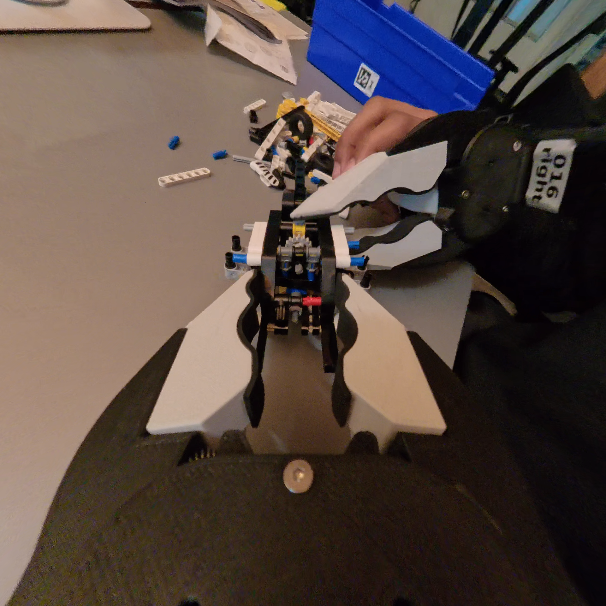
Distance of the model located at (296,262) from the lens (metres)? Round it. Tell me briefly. It's about 0.15 m away.
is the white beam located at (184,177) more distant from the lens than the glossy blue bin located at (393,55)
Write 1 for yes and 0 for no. 0
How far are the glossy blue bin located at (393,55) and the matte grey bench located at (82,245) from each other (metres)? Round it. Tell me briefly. Roughly 0.49 m in a straight line.
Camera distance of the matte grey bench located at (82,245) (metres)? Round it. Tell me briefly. The matte grey bench located at (82,245) sits about 0.17 m away.
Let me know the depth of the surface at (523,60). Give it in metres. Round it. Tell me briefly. About 4.50 m from the camera.
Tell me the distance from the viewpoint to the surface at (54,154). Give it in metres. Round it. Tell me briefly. The camera is 0.19 m from the surface at (54,154).
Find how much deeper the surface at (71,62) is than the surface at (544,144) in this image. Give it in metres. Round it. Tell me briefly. Looks like 0.10 m.
